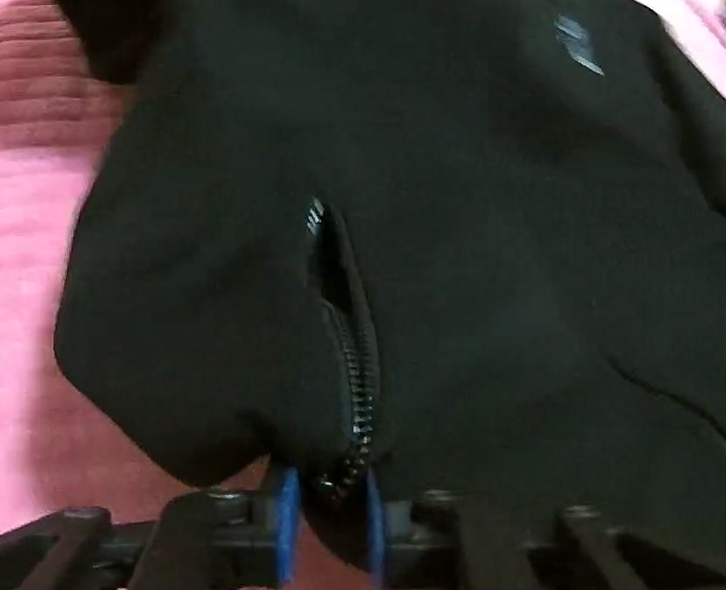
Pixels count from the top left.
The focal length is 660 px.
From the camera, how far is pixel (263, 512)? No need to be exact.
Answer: about 10 centimeters
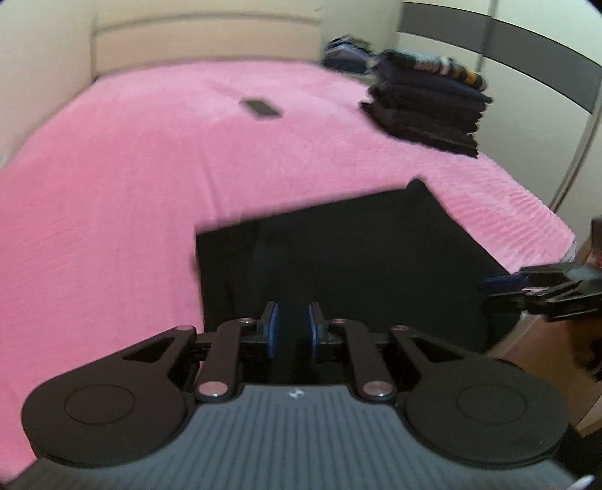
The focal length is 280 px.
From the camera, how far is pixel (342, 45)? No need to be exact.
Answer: about 157 centimeters
